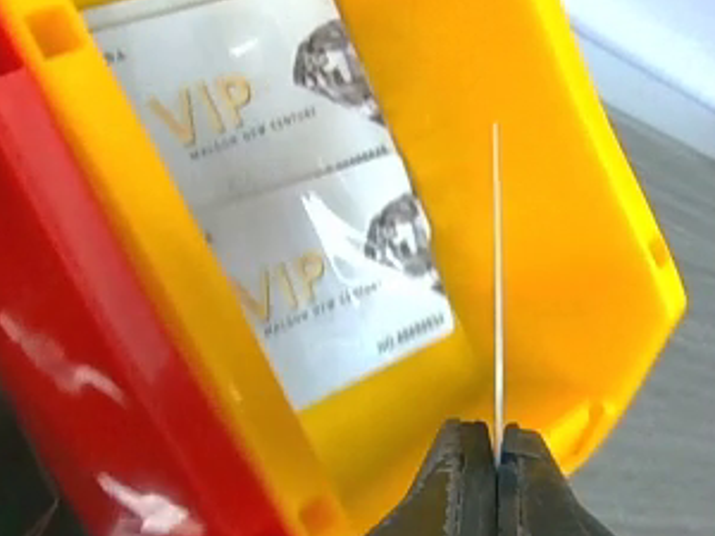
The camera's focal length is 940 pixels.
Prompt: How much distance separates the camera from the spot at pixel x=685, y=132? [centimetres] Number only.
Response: 36.7

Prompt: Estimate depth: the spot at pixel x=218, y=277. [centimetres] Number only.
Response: 15.9

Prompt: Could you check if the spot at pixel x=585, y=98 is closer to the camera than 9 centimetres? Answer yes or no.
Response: No

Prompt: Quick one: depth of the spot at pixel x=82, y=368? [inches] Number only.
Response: 6.7

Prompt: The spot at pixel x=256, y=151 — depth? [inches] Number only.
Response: 9.6

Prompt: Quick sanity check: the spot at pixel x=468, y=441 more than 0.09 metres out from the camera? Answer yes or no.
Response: Yes

